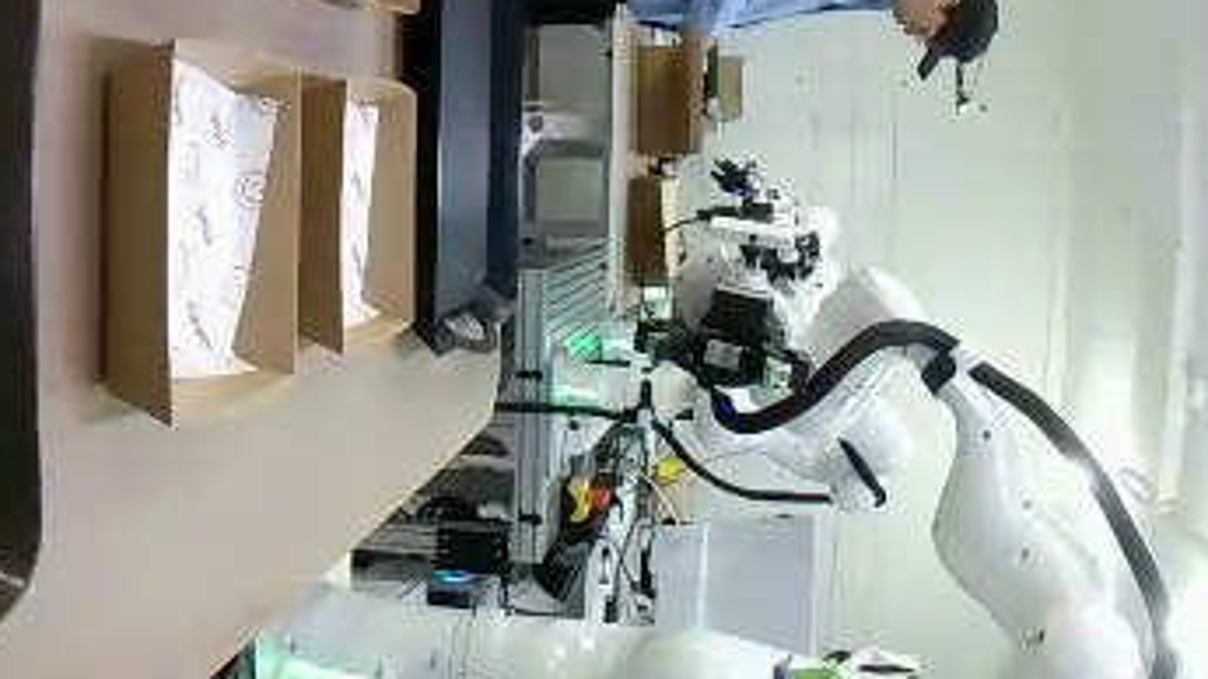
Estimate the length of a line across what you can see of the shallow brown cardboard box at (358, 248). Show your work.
Real span ~ 15.3 cm
Endpoints: (358, 78), (358, 344)
Span in the image = 344 - 78 = 266 px
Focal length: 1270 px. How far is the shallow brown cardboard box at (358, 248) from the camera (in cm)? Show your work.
Depth = focal length * real span / span in the image = 1270 * 15.3 / 266 = 73.0 cm
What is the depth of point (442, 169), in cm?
91.8
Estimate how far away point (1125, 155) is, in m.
4.160
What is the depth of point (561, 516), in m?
2.651
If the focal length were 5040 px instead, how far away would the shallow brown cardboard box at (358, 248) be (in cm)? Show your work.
Depth = focal length * real span / span in the image = 5040 * 15.3 / 266 = 289.9 cm
